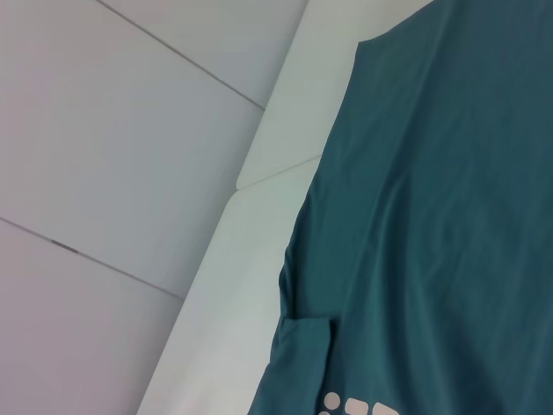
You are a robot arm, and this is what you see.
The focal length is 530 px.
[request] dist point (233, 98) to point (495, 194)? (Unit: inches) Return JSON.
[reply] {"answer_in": 27.5}
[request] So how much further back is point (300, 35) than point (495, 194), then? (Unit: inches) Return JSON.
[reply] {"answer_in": 25.3}
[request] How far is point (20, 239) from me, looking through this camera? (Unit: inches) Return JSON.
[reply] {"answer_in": 33.6}
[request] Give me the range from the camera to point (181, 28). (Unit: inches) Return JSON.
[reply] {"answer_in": 38.6}
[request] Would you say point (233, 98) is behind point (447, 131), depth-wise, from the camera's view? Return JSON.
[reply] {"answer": true}
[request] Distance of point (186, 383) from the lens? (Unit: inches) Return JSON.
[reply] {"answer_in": 28.7}
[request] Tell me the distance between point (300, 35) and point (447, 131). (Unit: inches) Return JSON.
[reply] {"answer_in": 24.7}
